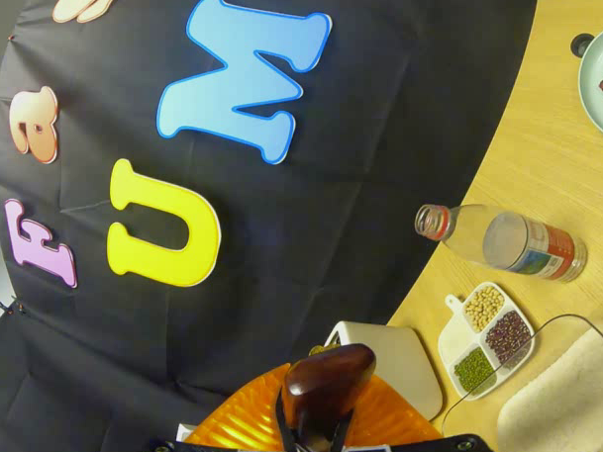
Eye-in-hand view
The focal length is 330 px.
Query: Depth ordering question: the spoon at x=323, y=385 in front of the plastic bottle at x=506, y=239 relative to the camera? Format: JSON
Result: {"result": true}
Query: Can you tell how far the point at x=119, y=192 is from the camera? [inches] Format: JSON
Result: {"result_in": 25.7}
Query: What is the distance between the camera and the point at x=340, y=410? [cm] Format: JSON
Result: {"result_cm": 8.8}
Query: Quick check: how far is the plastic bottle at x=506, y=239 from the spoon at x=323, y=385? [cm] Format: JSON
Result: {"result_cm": 22.9}
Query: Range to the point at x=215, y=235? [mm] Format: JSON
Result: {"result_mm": 679}
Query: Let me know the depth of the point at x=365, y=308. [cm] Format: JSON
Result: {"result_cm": 74.6}
